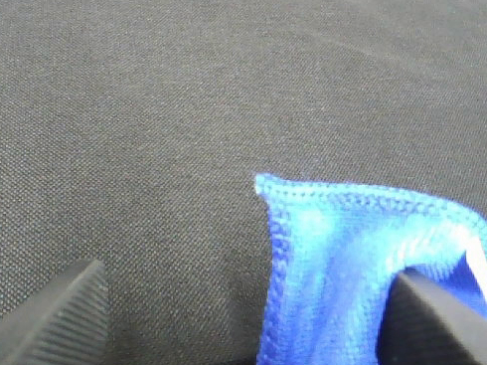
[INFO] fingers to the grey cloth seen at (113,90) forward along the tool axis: 19.2 centimetres
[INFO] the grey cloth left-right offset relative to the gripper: Left: 7.2 centimetres
